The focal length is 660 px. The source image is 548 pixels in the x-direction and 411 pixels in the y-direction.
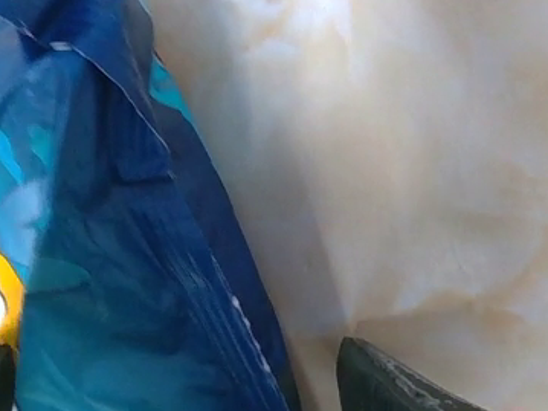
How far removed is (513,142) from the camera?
4.95 inches

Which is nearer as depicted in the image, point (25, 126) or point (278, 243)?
point (25, 126)

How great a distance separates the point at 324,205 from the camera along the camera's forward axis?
5.81 inches

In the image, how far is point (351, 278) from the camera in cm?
14.8

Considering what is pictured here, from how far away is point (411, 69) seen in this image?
133 mm

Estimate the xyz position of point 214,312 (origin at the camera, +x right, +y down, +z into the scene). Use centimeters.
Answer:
(-1.2, 2.0, 12.4)

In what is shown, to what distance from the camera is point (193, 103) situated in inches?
6.31

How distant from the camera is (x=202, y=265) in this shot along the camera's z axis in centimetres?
12.2

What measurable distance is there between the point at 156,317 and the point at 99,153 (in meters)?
0.032

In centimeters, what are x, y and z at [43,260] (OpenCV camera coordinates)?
(-4.1, 1.0, 11.4)

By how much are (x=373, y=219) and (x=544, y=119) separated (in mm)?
37

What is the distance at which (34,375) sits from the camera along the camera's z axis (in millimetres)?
121

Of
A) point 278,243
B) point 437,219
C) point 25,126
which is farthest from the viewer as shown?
point 278,243

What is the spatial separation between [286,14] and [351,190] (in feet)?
0.129

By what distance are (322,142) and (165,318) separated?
51 mm

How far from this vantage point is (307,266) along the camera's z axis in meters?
0.153

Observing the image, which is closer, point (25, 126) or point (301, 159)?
point (25, 126)

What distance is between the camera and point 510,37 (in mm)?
123

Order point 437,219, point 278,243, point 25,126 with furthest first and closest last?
point 278,243
point 437,219
point 25,126

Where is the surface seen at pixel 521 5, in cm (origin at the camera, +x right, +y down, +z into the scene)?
(4.2, -3.4, 12.1)

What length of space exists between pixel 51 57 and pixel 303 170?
0.202 ft

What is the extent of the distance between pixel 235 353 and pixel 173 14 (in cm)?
8.2
